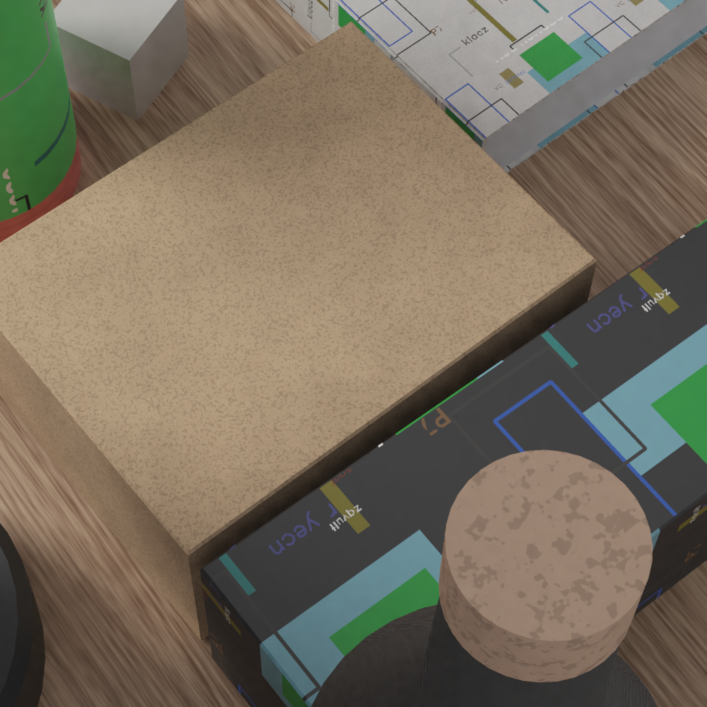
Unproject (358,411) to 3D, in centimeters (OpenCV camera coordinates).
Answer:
(0.2, 1.7, 54.8)

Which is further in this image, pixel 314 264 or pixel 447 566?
pixel 314 264

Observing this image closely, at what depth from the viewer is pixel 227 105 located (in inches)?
23.67

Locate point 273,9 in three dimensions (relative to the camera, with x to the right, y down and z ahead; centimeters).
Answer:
(-3.0, -12.8, 70.6)

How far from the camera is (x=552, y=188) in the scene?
669mm

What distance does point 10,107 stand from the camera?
595mm

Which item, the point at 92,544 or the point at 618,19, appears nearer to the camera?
the point at 92,544

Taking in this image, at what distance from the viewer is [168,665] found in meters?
0.580

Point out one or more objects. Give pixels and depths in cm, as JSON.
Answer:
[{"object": "box", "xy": [269, 303], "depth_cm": 56.5}]

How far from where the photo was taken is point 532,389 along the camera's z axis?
0.548 metres

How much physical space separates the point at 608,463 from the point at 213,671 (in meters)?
0.139

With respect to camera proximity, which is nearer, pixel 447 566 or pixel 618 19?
pixel 447 566

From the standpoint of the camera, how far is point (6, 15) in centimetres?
56.2

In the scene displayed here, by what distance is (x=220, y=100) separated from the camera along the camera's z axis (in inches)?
26.99

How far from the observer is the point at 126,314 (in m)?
0.563

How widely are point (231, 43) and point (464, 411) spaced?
0.708 ft

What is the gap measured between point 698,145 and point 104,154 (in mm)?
212

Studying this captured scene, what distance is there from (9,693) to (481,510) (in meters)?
0.298
